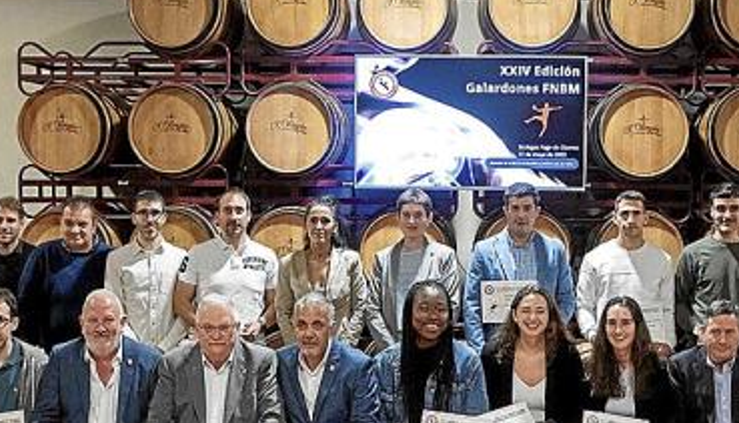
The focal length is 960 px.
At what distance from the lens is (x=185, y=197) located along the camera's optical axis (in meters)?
6.06

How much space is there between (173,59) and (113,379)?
8.86 feet

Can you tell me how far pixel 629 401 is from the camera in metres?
3.80

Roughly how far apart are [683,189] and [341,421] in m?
3.05

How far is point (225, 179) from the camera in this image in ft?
19.6

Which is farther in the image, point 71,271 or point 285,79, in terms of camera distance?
point 285,79

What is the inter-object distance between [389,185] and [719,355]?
8.41 feet

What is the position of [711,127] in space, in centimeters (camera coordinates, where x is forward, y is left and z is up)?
(551, -200, 49)

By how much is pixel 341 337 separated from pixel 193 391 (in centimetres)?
115

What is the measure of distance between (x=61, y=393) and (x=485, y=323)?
6.41 feet

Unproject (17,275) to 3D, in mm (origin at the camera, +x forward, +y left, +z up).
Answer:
(4942, 1770, -328)

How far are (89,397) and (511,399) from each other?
1674 millimetres

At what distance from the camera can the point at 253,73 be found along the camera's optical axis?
6.46m

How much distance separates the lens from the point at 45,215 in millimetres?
5908

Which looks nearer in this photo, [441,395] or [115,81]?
[441,395]

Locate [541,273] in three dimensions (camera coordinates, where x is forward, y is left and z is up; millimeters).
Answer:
(4676, -853, -307)

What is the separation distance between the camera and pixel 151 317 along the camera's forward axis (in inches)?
192

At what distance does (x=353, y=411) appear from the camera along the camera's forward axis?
377 cm

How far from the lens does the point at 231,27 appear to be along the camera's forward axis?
238 inches

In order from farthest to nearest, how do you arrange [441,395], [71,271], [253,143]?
1. [253,143]
2. [71,271]
3. [441,395]

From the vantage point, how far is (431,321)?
12.1 ft

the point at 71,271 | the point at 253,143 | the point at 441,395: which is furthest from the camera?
the point at 253,143

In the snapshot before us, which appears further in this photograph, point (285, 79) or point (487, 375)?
point (285, 79)
